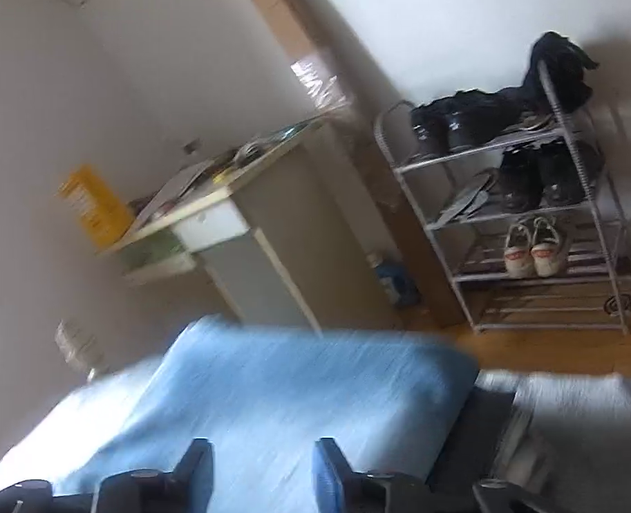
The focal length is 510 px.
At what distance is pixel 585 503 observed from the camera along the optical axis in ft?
0.859

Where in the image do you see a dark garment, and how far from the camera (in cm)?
(483, 428), 24.6 cm

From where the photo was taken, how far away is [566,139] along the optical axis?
89.6 cm

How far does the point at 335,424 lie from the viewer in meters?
0.243

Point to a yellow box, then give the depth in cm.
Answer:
(92, 207), 153.8 cm

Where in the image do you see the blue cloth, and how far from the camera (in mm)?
(296,394), 275 mm

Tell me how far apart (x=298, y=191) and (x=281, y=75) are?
394 mm

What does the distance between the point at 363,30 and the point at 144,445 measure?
1.207 metres

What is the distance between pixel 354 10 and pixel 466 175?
0.501 m

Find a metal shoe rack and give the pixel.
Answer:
[509, 214]

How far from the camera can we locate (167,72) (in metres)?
1.689

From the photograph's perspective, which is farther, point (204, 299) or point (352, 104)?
point (204, 299)

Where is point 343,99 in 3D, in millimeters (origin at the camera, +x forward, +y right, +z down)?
(1312, 77, -409)

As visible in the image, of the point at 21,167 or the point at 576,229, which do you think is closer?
the point at 576,229

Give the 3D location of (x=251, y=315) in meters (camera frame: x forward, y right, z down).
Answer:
(1.448, -0.180, 0.166)

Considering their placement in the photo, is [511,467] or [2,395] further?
[2,395]

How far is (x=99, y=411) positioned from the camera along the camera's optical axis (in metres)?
0.819

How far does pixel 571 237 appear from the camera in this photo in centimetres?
113.2

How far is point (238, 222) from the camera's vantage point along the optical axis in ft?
3.983

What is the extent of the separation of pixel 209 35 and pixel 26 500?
1.631 metres

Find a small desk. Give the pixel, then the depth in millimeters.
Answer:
(213, 220), 1262 millimeters

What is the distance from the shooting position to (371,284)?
57.74 inches
